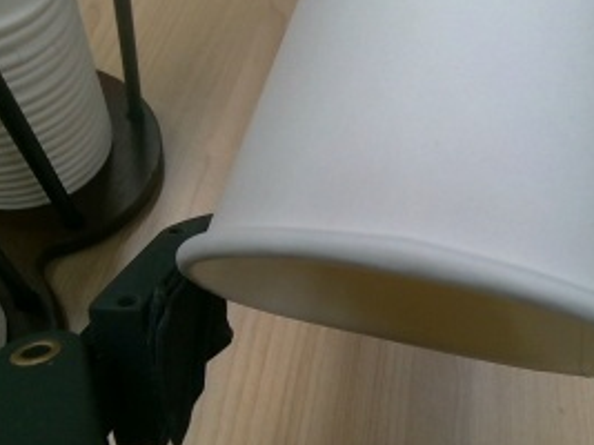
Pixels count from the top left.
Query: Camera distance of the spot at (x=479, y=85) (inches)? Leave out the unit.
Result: 2.5
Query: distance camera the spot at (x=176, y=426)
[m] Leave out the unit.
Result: 0.081
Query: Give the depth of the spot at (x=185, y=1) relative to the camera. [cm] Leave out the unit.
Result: 31.6
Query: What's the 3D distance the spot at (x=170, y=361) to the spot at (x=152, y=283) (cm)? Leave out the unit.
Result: 1.3
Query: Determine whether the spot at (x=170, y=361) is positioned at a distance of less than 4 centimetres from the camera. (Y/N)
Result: N
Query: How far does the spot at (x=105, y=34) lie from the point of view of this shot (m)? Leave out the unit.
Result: 0.290
